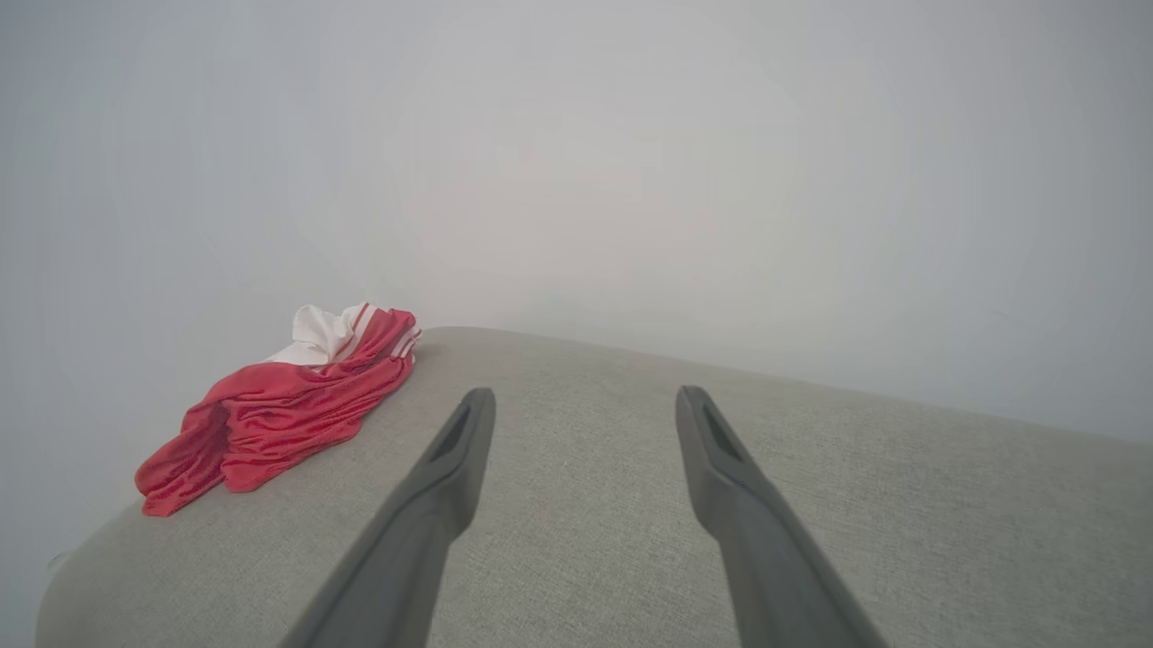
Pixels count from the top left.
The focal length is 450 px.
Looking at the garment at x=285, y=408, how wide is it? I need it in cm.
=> about 10.3cm
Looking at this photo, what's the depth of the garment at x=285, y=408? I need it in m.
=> about 0.408m
